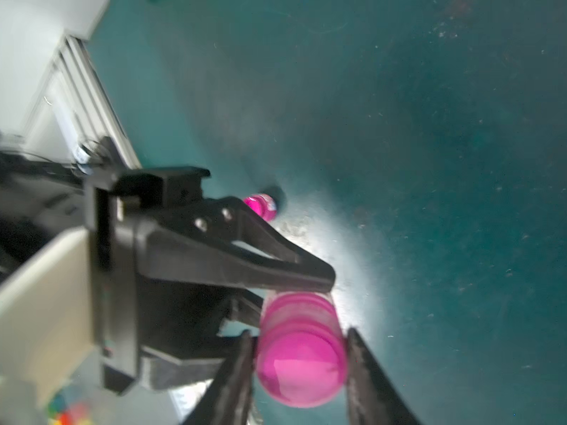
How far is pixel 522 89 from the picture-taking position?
18.4 centimetres

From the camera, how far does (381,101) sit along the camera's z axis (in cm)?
23.1

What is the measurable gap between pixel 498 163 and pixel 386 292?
0.146 meters

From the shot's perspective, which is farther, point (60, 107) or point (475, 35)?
point (60, 107)

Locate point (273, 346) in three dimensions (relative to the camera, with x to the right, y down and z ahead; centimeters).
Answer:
(-0.3, 4.5, 8.8)

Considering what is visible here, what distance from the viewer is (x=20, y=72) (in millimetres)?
460

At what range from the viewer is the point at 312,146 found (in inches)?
10.48

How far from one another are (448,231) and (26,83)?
0.744 meters

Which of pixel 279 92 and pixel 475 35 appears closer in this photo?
pixel 475 35

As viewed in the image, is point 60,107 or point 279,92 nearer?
point 279,92

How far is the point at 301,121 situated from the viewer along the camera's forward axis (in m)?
0.270

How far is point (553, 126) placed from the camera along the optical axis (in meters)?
0.178

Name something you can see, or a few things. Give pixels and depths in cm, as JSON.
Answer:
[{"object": "lid", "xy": [301, 353], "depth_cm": 8.6}]

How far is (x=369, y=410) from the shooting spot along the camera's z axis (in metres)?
0.061

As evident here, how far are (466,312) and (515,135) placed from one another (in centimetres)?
14.9

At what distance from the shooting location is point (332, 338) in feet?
0.285

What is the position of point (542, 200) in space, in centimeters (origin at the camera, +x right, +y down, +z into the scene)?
(21.0, -0.9, 18.4)

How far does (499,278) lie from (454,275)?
33 millimetres
